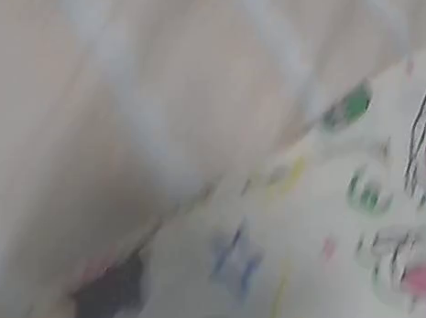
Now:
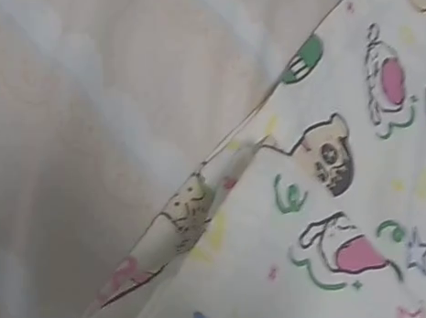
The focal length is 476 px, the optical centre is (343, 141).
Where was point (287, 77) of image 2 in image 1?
[326, 120]
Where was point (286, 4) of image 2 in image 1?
[343, 49]
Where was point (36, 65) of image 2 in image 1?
[76, 44]
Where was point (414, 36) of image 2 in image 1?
out of view
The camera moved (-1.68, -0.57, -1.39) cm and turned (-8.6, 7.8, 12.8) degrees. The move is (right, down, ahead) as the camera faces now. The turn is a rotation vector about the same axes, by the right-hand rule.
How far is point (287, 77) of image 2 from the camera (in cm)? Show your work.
Match in image 1: (326, 120)
Lens distortion: small
Corrected for the turn = (326, 120) rotated by (8.6, -7.8, -12.8) degrees = (247, 59)
Disparity in x = 247 - 287 = -40 px
Pixels from centre = 247 - 343 = -96 px
Depth = (focal length · move right - pixels from centre · move ahead) / disparity = (476 · (-1.68) - (-96) · (-1.39)) / (-40) = (-799.68 - 133.44) / (-40) = -933.12 / (-40) = 23.3 cm
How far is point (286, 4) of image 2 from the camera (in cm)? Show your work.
Match in image 1: (343, 49)
Lens distortion: too large to triangulate
Depth ≈ 24.7 cm
